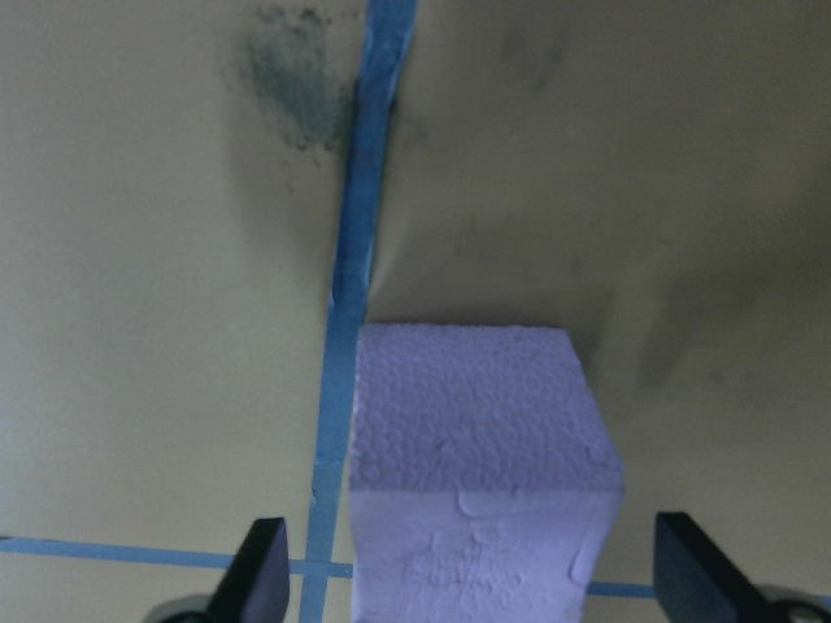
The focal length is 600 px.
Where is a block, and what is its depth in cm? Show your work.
Position in the image: (486, 474)
Edges: (351, 473), (621, 473)
Size in the image = 621 - 351 = 270 px
Physical size: about 5.6 cm
Depth = focal length * physical size / size in the image = 600 * 5.6 / 270 = 12.4 cm
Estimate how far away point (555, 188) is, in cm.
14.7
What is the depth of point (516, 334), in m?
0.165
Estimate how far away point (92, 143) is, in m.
0.138
